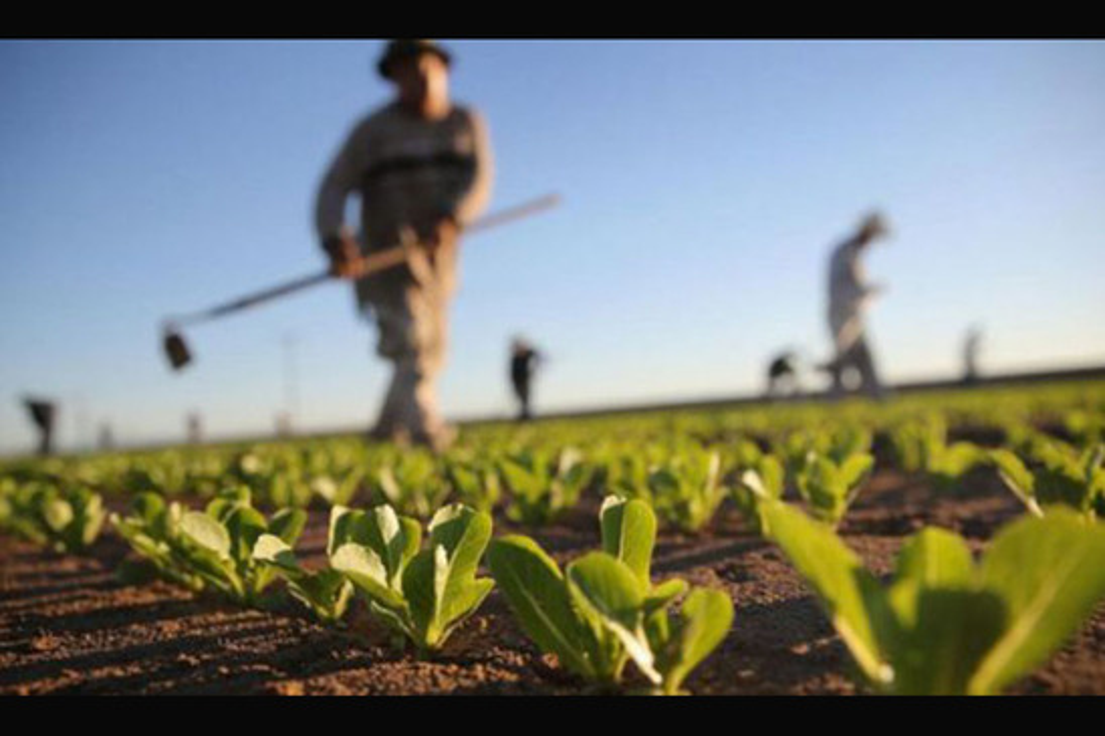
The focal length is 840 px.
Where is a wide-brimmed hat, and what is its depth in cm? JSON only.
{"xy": [410, 53], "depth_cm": 355.9}
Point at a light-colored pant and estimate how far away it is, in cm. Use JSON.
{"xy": [414, 345], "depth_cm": 357.7}
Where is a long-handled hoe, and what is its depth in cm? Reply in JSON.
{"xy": [295, 287], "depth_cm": 341.7}
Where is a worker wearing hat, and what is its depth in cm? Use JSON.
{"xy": [416, 212], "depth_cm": 370.6}
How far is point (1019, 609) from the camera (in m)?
0.933
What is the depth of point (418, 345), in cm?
358.8
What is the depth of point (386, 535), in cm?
119.8
